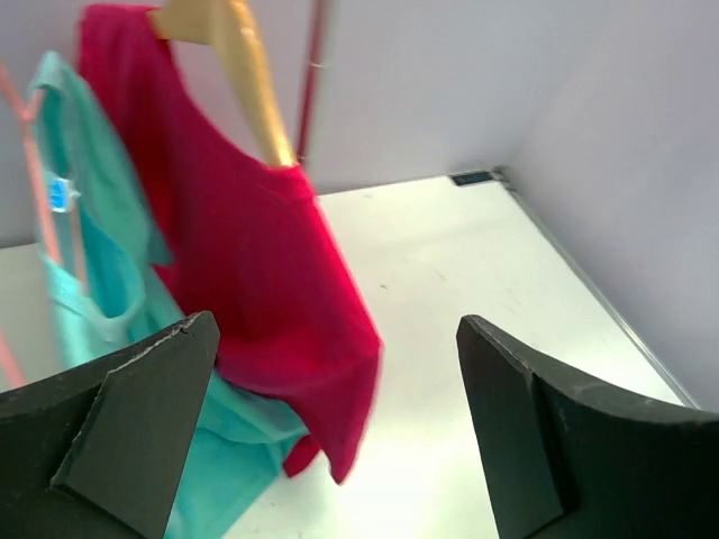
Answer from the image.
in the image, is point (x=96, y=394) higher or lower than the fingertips lower
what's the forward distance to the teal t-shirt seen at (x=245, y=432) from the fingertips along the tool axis 91 millimeters
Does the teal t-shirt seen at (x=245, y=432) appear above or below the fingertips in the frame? below
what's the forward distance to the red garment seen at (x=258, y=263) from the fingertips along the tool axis 162 millimeters
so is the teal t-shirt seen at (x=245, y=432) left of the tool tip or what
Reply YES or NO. YES
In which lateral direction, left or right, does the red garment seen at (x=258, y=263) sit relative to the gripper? left
